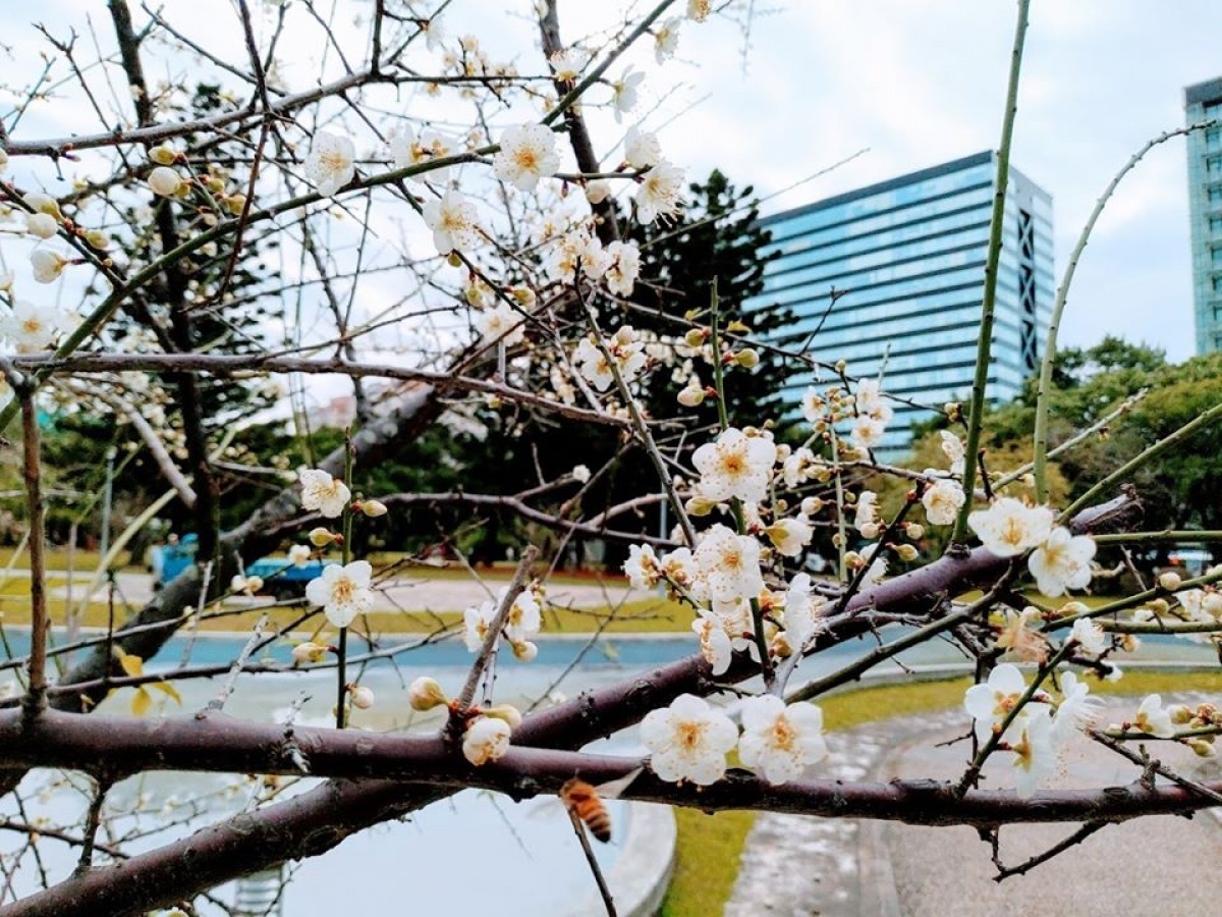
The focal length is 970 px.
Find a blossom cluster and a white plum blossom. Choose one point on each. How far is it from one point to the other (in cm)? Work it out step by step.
Blossom cluster: pixel (716, 736), depth ≈ 26.5 cm
White plum blossom: pixel (781, 738), depth ≈ 26.8 cm
Gap across the image ≈ 1.8 cm
Depth gap = 26.8 - 26.5 = 0.3 cm
Distance = sqrt(gap across the image^2 + depth gap^2) = sqrt(1.8^2 + 0.3^2) = 1.8 cm
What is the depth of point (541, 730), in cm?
29.5
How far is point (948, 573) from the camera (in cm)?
33.2
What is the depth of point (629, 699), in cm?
30.7
